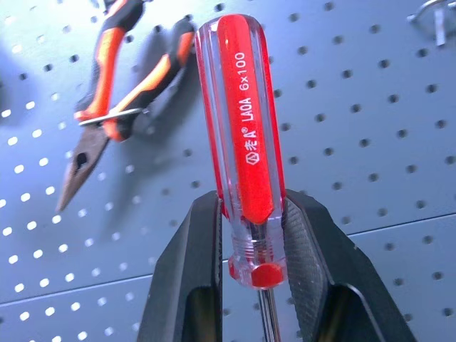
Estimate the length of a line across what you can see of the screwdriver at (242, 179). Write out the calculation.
Actual span ≈ 2.3 cm
Edges: (217, 183), (282, 174)
Span in the image = √((282 - 217)² + (183 - 174)²) = 66 px
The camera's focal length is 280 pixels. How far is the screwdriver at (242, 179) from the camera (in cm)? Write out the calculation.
Distance from the camera = focal length · actual span / span in the image = 280 · 2.3 / 66 = 9.8 cm
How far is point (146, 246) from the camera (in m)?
0.20
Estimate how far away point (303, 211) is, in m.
0.08
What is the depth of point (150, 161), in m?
0.20
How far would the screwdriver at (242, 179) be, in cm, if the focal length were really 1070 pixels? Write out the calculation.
Distance from the camera = focal length · actual span / span in the image = 1070 · 2.3 / 66 = 37.3 cm
